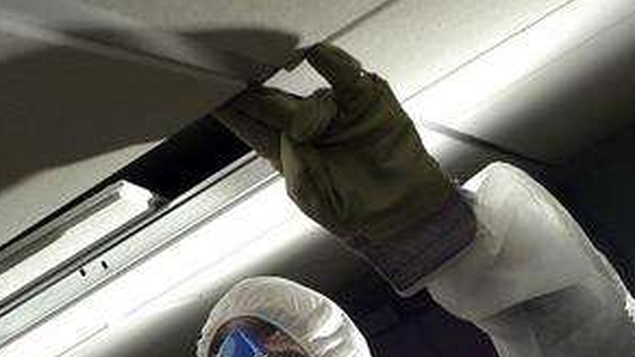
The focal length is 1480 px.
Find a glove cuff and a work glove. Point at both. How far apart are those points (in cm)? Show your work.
Glove cuff: at (420, 247), depth ≈ 133.4 cm
Work glove: at (357, 168), depth ≈ 126.2 cm
Difference in the image plane ≈ 9.2 cm
Depth difference = 133.4 − 126.2 = 7.2 cm
Total distance = √(difference in the image plane² + depth difference²) = √(9.2² + 7.2²) = 11.7 cm
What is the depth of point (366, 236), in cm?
130.4
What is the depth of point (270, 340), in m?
1.850
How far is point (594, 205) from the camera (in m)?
2.513
